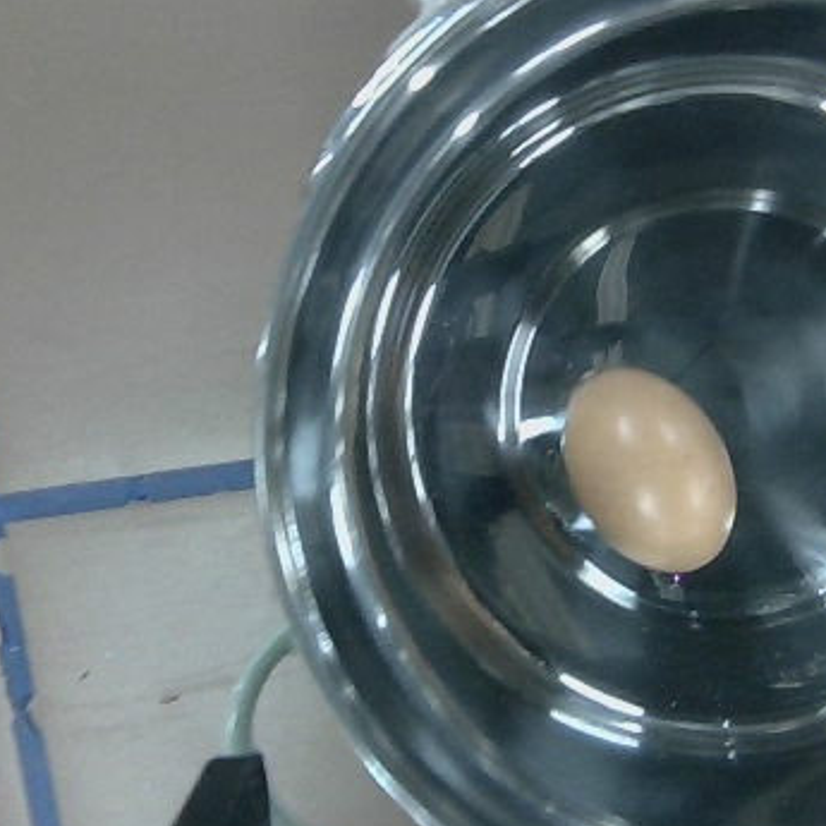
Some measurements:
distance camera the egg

31.4 centimetres

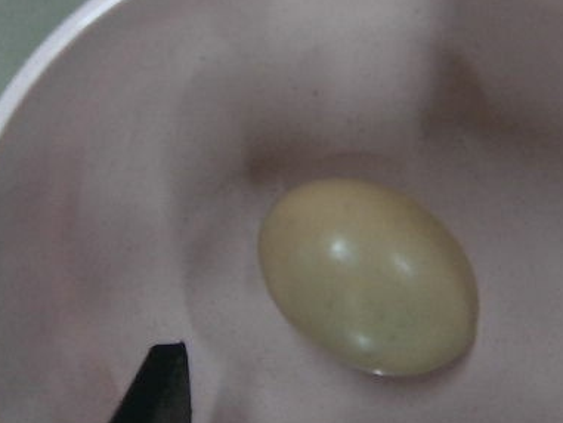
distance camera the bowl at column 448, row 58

16.8 centimetres

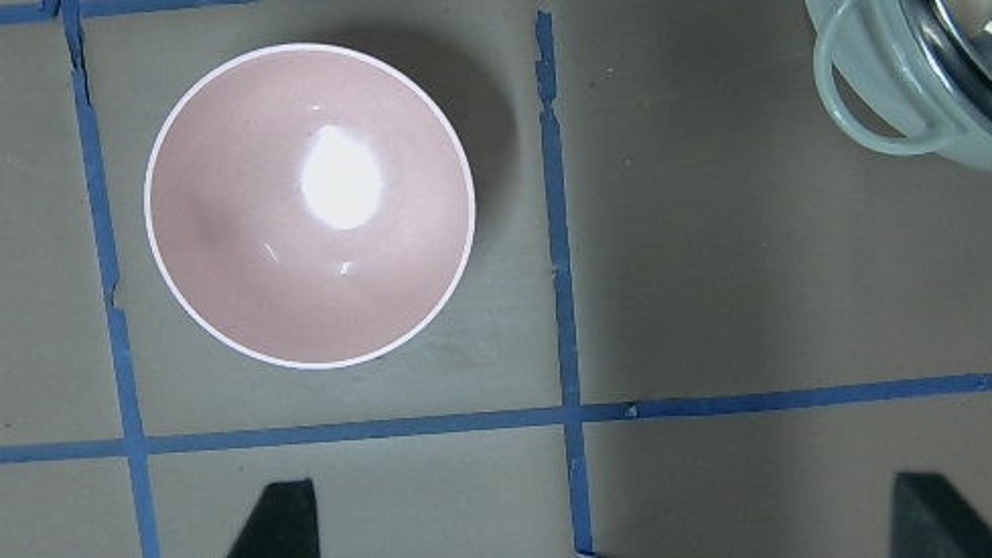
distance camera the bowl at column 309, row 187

48.5 centimetres

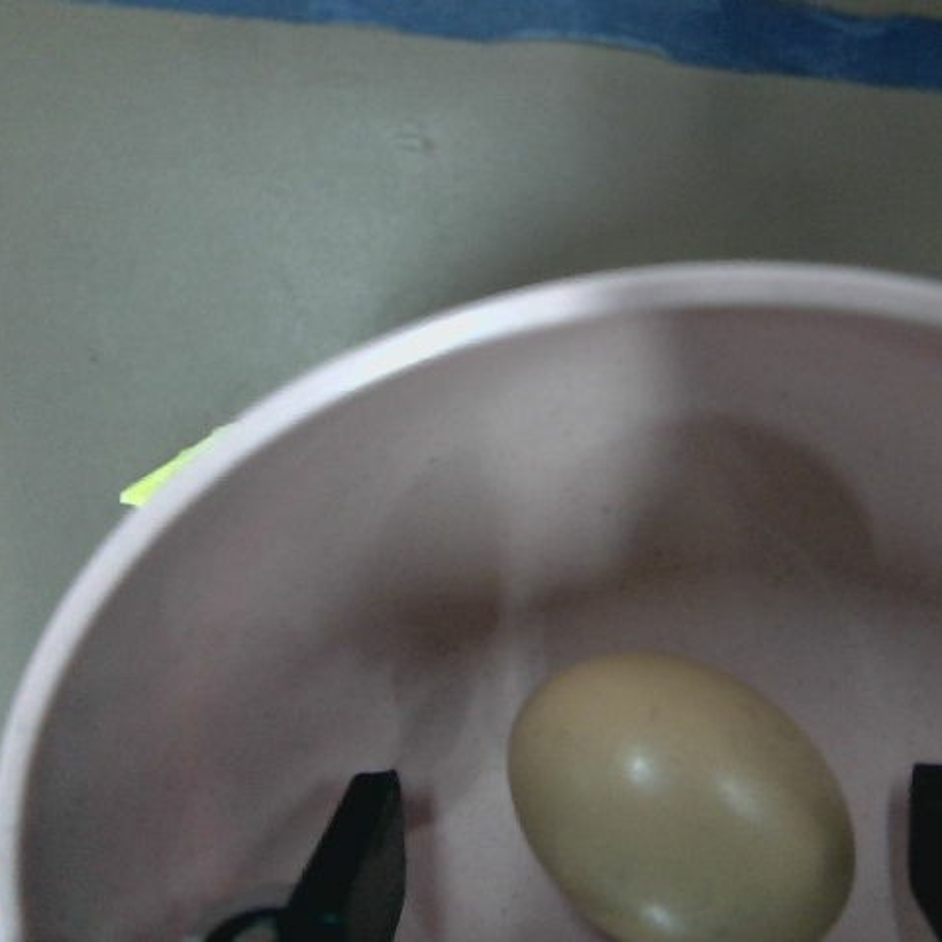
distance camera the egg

13.0 centimetres

